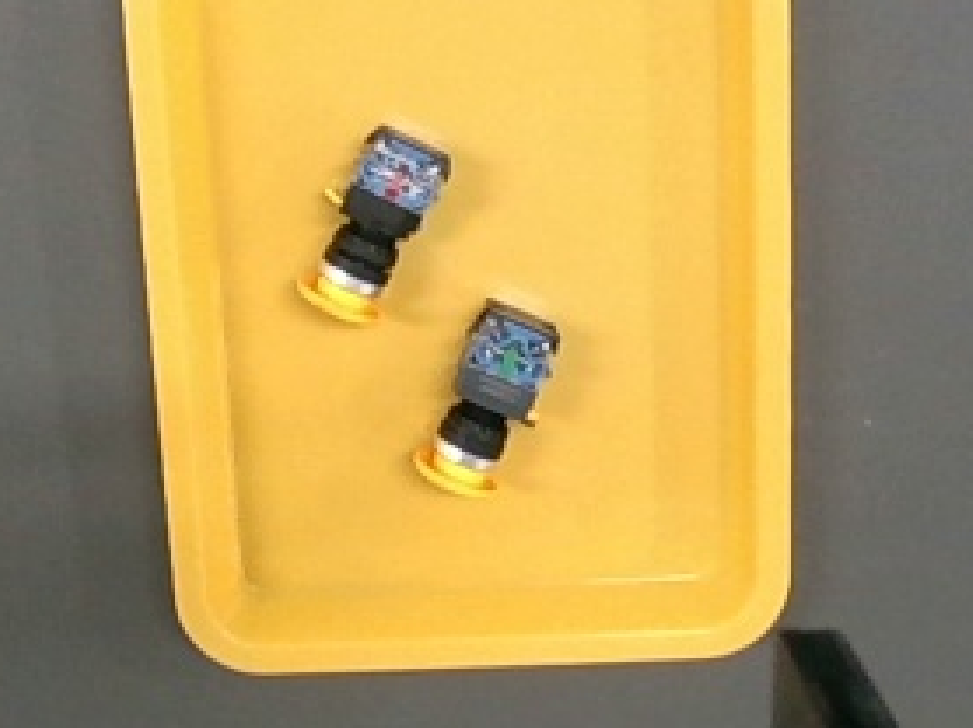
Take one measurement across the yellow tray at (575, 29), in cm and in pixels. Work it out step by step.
Real size ≈ 26.3 cm
Edge pixels: (149, 285), (789, 260)
Size in pixels = √((789 - 149)² + (285 - 260)²) = 640 px
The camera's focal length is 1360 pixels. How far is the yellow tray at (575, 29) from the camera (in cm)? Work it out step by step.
Distance = focal length · real size / size in pixels = 1360 · 26.3 / 640 = 55.9 cm
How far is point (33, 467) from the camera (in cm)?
60.7
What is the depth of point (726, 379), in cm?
58.9
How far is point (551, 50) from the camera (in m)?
0.568
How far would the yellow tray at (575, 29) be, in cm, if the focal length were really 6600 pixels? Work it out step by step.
Distance = focal length · real size / size in pixels = 6600 · 26.3 / 640 = 271.2 cm
